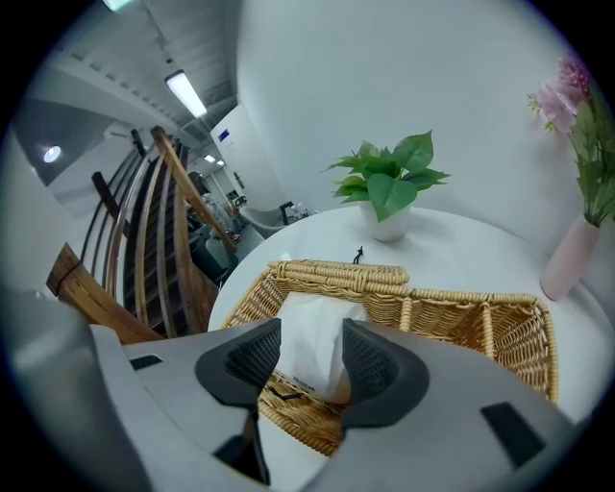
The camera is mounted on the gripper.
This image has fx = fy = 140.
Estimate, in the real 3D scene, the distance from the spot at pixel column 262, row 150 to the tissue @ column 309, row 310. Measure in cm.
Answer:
264.5
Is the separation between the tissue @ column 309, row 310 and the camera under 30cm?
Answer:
Yes
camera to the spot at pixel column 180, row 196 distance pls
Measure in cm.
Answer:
164.2
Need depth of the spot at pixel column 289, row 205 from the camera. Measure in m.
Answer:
1.287
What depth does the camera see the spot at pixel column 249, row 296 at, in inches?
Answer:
7.1
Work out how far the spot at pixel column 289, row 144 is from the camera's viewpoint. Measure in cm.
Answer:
102.1
